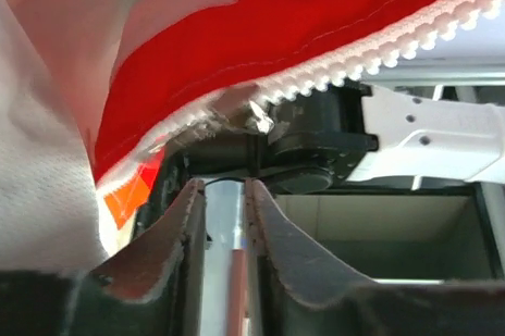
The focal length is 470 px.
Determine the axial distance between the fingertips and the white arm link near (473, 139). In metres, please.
0.143 metres
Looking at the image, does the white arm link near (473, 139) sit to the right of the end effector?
Yes
